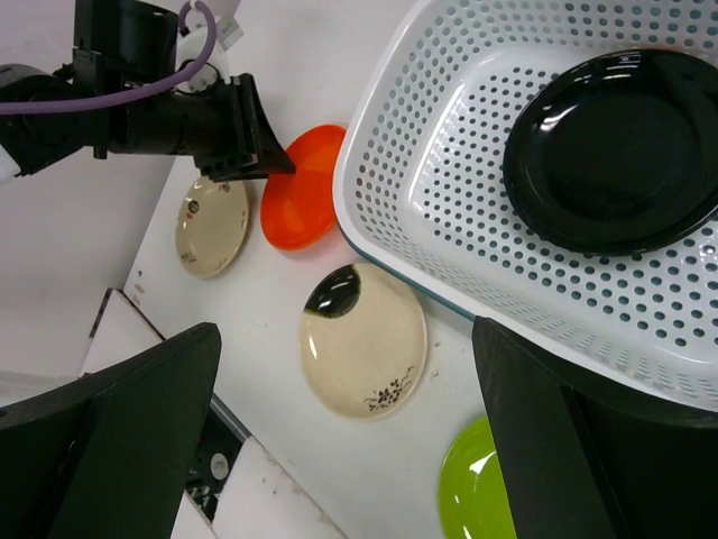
**Question:** where is the black plate @ x=611, y=154 relative to the orange plate @ x=297, y=207 in camera left/right, up/down, forward/back terms?
[a] 254 millimeters to the left, then 9 millimeters up, then 198 millimeters back
[b] 254 millimeters to the right, then 9 millimeters up, then 198 millimeters back
**Answer:** b

**Question:** Is the lime green plate @ x=475, y=511 outside the sphere of radius 110 millimeters centered on the gripper fingertips?
[a] Yes
[b] No
**Answer:** a

**Question:** Given that the white perforated bin @ x=422, y=204 won't move, must the black plate @ x=611, y=154 go left or right to reach it?
[a] left
[b] right
**Answer:** a

**Question:** If the robot picked up the lime green plate @ x=475, y=511 and carried it over to the white perforated bin @ x=422, y=204, would it move up or down in the image?
[a] up
[b] down
**Answer:** a

